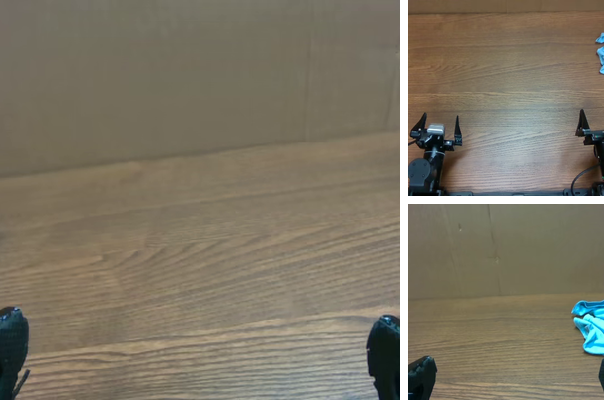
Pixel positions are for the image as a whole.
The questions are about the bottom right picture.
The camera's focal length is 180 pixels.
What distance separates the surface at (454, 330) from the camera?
47.7 cm.
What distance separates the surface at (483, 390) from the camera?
30.0 cm.
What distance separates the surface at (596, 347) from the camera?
34.1 cm.
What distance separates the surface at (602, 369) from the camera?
9.1 cm.
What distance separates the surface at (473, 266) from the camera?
61.3 cm.
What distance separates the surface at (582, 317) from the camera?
45.7 cm.
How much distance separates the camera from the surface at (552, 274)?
58.9 cm.
